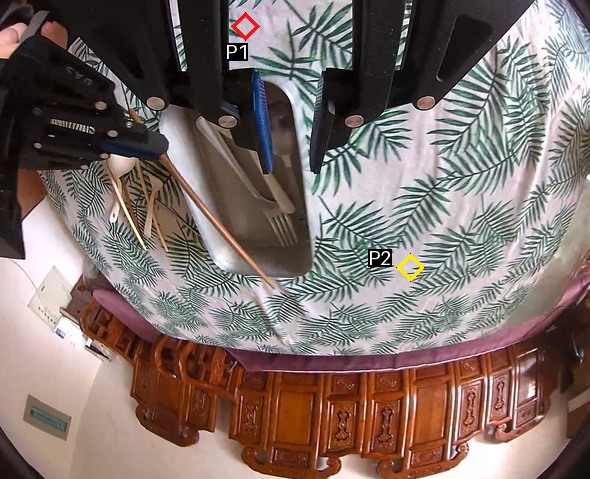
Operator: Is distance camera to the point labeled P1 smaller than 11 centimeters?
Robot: No
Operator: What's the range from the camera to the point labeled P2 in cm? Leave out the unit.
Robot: 31.1
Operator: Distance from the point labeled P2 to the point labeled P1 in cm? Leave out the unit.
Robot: 35.2
